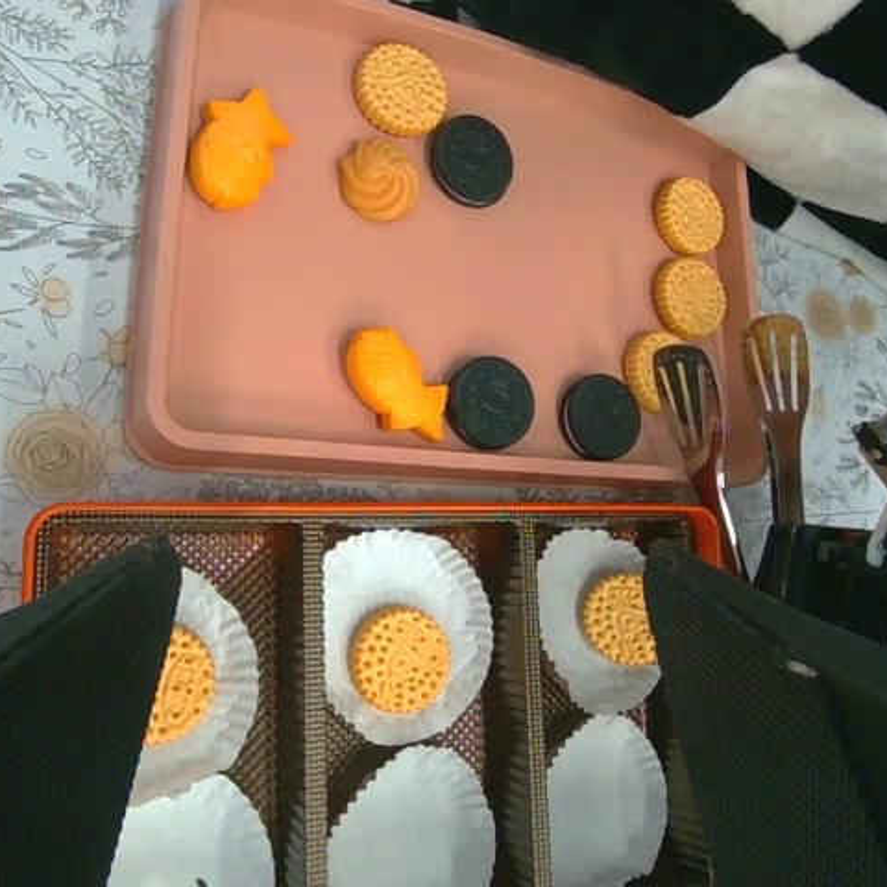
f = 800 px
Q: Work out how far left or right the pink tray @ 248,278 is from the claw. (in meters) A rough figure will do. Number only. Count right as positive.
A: -0.08
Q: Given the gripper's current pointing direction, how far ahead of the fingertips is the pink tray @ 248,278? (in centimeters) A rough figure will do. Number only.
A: 21
